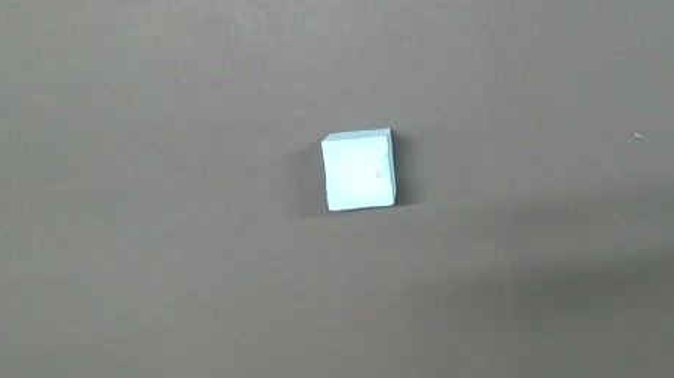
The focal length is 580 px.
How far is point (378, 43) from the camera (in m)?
0.531
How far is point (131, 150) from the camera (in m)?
0.560
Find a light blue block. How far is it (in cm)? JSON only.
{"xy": [359, 157], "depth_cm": 49.5}
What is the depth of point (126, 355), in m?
0.610
